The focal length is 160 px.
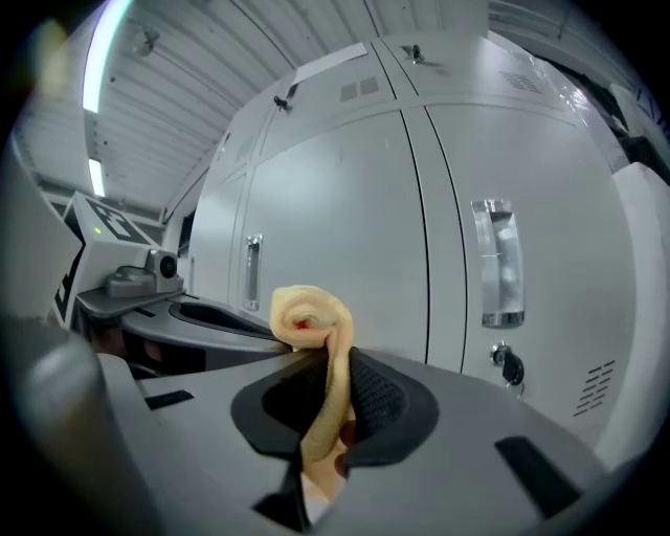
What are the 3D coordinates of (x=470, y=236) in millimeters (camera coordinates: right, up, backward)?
(110, 27, -107)

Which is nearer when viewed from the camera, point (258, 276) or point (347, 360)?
point (347, 360)

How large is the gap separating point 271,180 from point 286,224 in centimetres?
9.5

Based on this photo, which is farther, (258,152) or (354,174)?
(258,152)

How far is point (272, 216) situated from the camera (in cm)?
20.7

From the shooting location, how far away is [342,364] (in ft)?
0.34

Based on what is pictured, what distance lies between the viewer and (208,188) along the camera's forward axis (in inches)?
14.08

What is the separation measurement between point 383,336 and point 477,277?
0.09 metres

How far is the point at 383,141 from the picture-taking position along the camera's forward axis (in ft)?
0.48

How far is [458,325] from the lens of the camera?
0.11 m

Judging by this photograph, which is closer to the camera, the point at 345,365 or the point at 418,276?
the point at 345,365

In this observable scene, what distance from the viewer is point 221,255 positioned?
0.26 m

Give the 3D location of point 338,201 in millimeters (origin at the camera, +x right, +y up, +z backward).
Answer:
(1, 73, -163)

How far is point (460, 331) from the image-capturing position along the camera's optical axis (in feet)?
0.34

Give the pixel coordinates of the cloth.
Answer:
[309,315]

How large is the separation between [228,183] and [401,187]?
0.37 metres

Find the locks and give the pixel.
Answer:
(509, 364)

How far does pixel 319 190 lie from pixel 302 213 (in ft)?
0.12

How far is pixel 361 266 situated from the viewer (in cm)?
14.6
